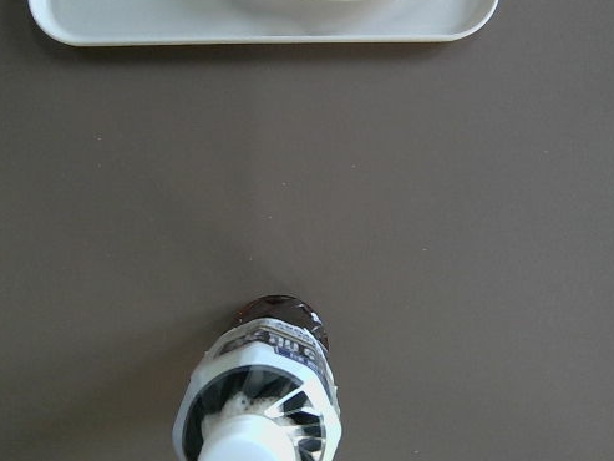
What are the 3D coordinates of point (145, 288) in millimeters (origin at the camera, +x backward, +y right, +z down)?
(-382, -108, 39)

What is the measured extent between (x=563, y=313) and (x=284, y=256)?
7.28 inches

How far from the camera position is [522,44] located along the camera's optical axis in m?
0.378

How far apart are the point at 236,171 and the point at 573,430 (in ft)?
0.908

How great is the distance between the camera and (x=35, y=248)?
1.254ft

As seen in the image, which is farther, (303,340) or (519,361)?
(519,361)

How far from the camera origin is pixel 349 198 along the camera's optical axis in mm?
380

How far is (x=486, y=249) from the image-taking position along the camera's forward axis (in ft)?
1.244

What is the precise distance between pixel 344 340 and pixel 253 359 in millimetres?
176

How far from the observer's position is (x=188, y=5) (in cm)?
37.9

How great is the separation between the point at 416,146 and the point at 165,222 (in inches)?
6.84

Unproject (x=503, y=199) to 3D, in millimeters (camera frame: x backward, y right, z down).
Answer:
(-379, 128, -20)

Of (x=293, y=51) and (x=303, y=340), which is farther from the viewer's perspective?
(x=293, y=51)

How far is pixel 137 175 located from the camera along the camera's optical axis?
0.381 meters

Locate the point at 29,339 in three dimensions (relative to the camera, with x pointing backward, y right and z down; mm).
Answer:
(-383, -186, 73)

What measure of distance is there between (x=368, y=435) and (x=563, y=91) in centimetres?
25.8

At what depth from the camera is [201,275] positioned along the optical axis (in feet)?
1.251

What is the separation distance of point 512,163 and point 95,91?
0.280 m

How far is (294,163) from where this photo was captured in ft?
1.247

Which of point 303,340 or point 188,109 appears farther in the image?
point 188,109

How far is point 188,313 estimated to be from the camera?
0.381m
